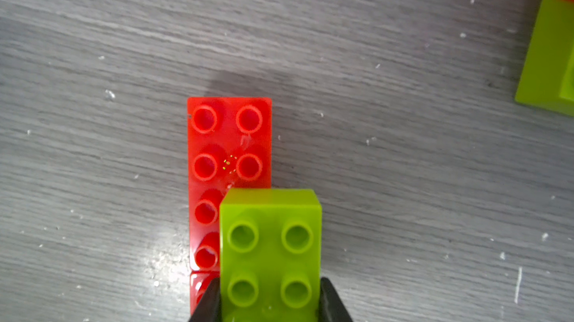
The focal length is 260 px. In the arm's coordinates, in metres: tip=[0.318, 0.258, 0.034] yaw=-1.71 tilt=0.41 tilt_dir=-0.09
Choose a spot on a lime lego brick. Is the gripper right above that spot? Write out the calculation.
Lime lego brick: at (270, 261)
Going straight down, the gripper lands at: (274, 290)
Gap right in the picture ≈ -0.002 m
Gap up in the picture ≈ 0.018 m
Picture right, in the arm's axes = (cos(yaw), sin(yaw)) = (cos(-1.71), sin(-1.71)) = (-0.139, -0.990)
Picture up, in the arm's axes = (-sin(yaw), cos(yaw)) = (0.990, -0.139)
Move = gap right × picture right + gap up × picture up = -0.002 × (-0.139, -0.990) + 0.018 × (0.990, -0.139) = (0.018, -0.001) m
Goal = tip + move = (0.318, 0.258) + (0.018, -0.001) = (0.336, 0.257) m
Length of the move = √(0.018² + (-0.001)²) = 0.018 m
Lined up (within 0.02 m)? 0.018 < 0.02, so yes
